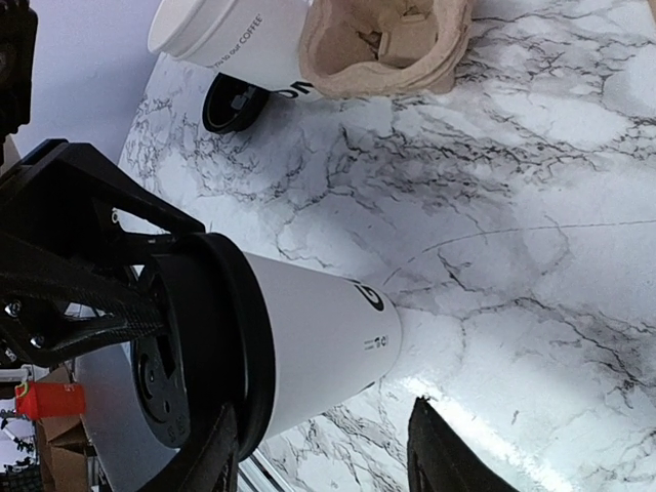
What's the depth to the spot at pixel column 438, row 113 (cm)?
Somewhere near 19.1 cm.
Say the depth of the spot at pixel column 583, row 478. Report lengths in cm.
The camera is 11.0 cm from the spot at pixel column 583, row 478.
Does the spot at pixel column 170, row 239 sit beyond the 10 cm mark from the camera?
yep
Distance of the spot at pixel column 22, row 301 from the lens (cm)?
Close to 9.9 cm.
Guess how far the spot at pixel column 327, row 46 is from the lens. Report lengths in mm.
Roughly 193 mm.
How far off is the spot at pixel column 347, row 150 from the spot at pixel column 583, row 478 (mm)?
About 238 mm.
